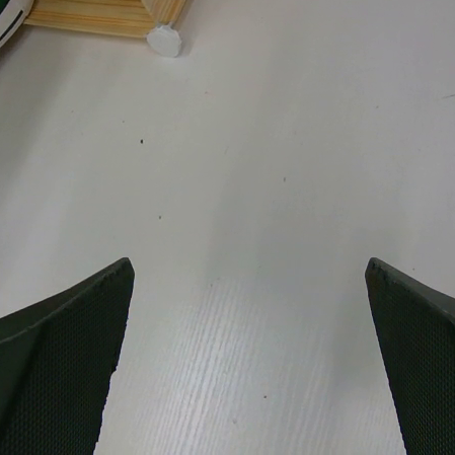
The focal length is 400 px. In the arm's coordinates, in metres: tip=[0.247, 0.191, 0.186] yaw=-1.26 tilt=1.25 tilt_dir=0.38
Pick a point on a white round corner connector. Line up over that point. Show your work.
White round corner connector: pixel (165, 40)
Where the gripper would land: (300, 320)
Error right in the image ≈ -0.121 m
Error up in the image ≈ 0.285 m
Image right, in the arm's axes = (cos(yaw), sin(yaw)) = (cos(-1.26), sin(-1.26)) = (0.306, -0.952)
Image up, in the arm's axes = (-sin(yaw), cos(yaw)) = (0.952, 0.306)
Move = error right * image right + error up * image up = -0.121 * (0.306, -0.952) + 0.285 * (0.952, 0.306) = (0.234, 0.202) m
Goal = tip + move = (0.247, 0.191) + (0.234, 0.202) = (0.481, 0.393) m
Distance to move = sqrt(0.234^2 + 0.202^2) = 0.309 m
Lined up already (within 0.02 m)? 0.309 >= 0.02, so no
